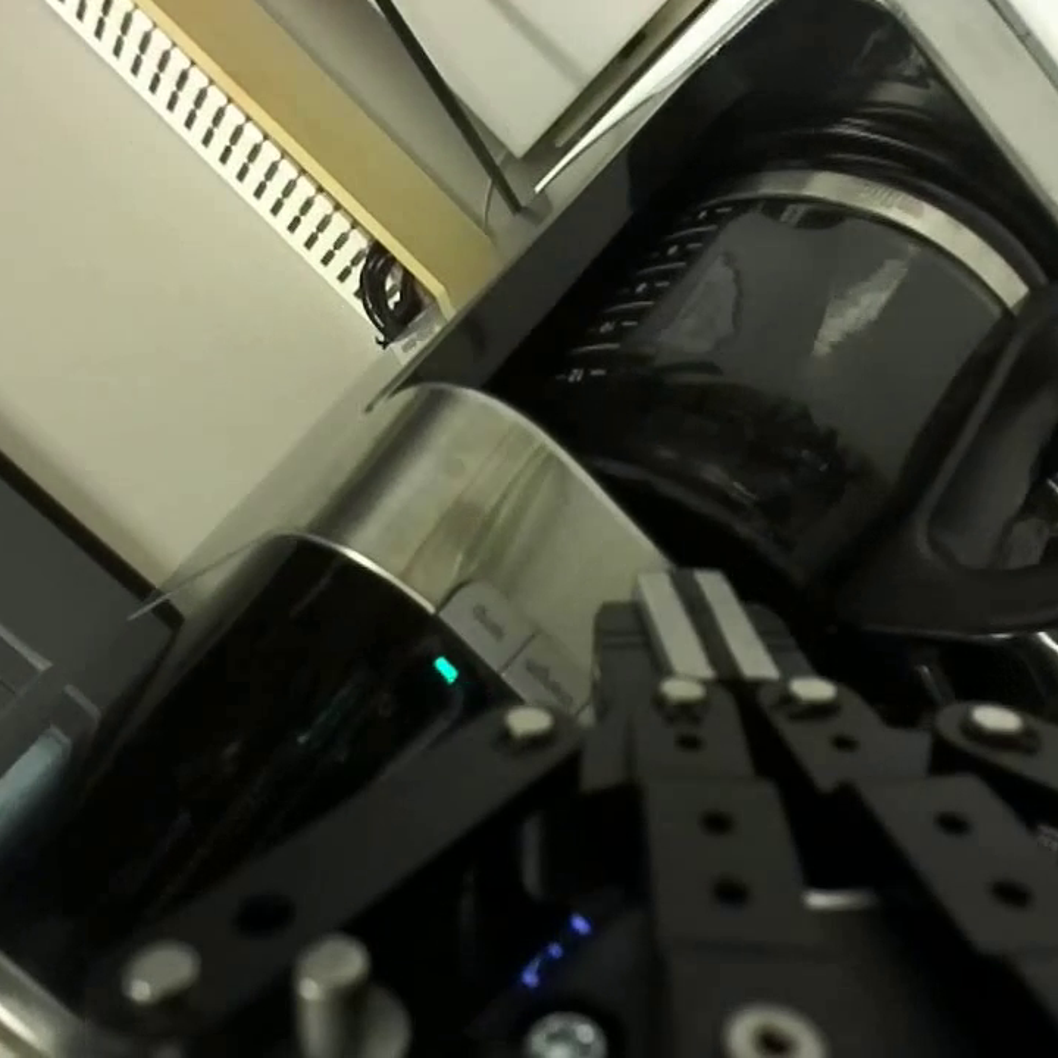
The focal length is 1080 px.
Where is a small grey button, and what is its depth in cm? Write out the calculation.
Pixel: (481, 614)
Endpoints: (456, 591), (516, 651)
Size in pixels = √((516 − 456)² + (651 − 591)²) = 85 px
Physical size ≈ 1.5 cm
Depth = focal length × physical size ÷ size in pixels = 1080 × 1.5 ÷ 85 = 19.1 cm
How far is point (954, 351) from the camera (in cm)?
29.0
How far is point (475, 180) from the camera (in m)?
0.594
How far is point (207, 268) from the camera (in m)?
0.587
